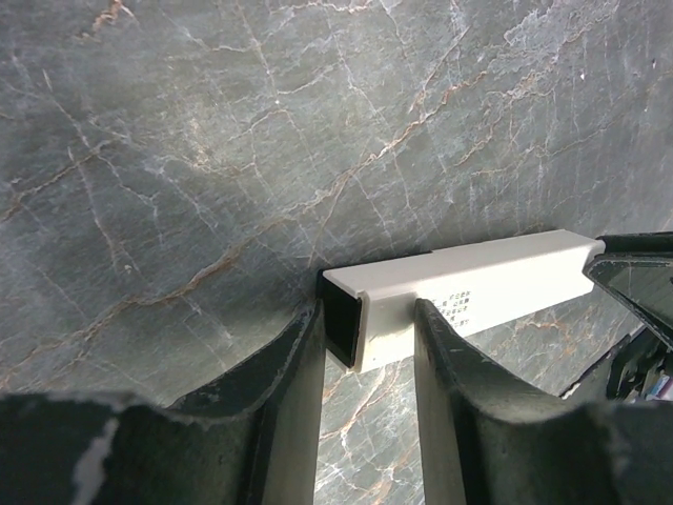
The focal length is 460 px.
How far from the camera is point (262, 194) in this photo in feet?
0.43

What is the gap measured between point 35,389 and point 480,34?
0.555 feet

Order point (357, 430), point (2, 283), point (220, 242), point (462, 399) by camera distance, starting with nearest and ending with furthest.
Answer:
point (462, 399) < point (2, 283) < point (220, 242) < point (357, 430)

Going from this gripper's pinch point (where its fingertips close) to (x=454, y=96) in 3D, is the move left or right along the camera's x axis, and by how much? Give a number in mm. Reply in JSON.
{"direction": "right", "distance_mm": 31}

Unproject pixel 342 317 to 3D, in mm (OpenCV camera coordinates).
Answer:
(2, 20, 143)

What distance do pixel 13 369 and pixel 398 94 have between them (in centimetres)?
12.7

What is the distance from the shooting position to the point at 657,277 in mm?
193

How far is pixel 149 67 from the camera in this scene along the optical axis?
10.5cm

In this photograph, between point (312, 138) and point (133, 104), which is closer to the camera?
point (133, 104)

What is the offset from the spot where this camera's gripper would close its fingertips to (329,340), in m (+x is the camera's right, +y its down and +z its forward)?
(-0.013, 0.010, 0.003)

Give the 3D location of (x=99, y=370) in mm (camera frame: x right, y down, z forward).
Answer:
(-61, 31, 122)

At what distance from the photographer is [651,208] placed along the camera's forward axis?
298 millimetres

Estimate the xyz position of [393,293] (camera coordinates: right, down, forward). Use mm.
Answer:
(18, 12, 139)

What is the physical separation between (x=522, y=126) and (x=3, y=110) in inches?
6.74

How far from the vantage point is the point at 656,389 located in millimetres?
412

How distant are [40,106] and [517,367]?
25.4 cm

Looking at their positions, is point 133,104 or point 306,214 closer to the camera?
point 133,104

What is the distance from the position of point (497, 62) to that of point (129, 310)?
0.15m

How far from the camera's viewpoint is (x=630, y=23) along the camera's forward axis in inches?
8.06

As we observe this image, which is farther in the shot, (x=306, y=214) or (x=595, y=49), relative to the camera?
(x=595, y=49)

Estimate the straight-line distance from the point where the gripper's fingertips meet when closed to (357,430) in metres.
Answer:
0.07

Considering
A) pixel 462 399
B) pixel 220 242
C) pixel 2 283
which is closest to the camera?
pixel 462 399

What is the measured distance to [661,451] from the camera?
30 mm

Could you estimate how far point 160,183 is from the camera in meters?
0.11

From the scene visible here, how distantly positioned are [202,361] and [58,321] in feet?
0.13

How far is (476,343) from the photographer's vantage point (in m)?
0.22

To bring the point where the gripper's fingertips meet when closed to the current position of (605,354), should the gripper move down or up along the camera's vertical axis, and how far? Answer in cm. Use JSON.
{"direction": "down", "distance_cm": 6.2}
